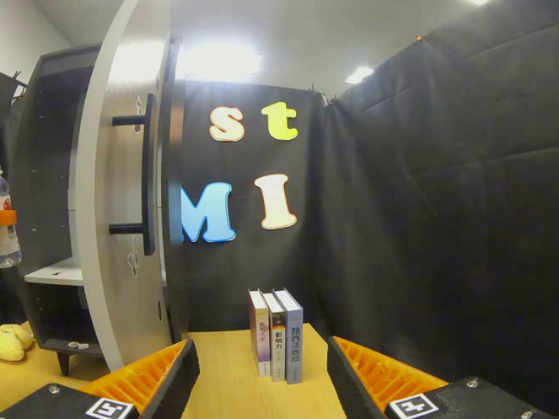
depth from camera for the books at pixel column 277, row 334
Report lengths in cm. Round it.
The books at pixel column 277, row 334 sits about 55 cm away.
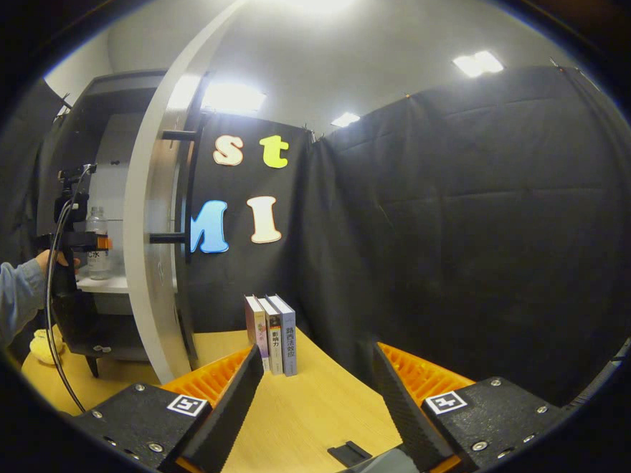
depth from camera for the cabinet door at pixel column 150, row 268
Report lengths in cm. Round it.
The cabinet door at pixel column 150, row 268 sits about 15 cm away.
